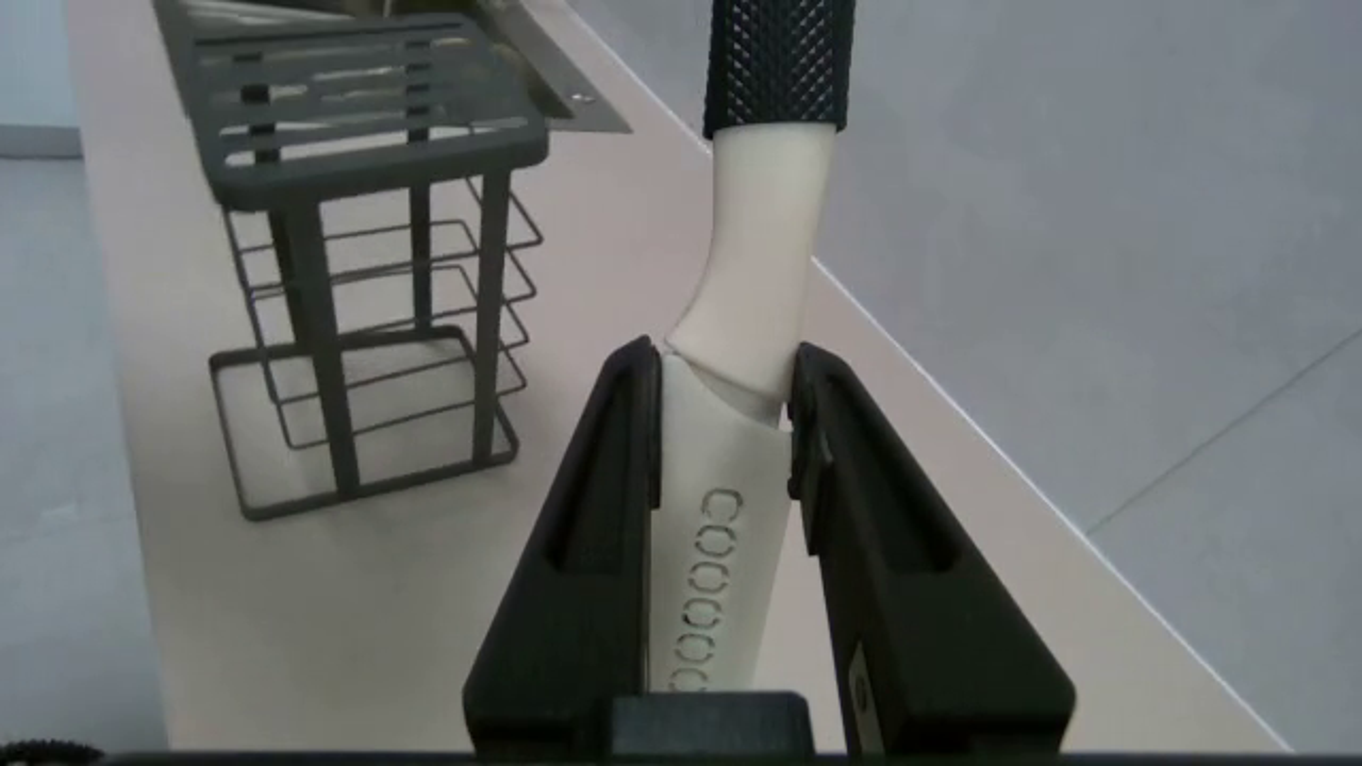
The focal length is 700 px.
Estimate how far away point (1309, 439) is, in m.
0.446
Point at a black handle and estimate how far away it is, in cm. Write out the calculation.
Position in the image: (777, 39)
Edge pixels: (709, 69), (848, 69)
Span in pixels = 848 − 709 = 139 px
Physical span ≈ 2.0 cm
Distance = focal length × physical span ÷ span in pixels = 700 × 2.0 ÷ 139 = 10.1 cm
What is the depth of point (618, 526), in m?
0.086
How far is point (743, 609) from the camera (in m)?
0.134
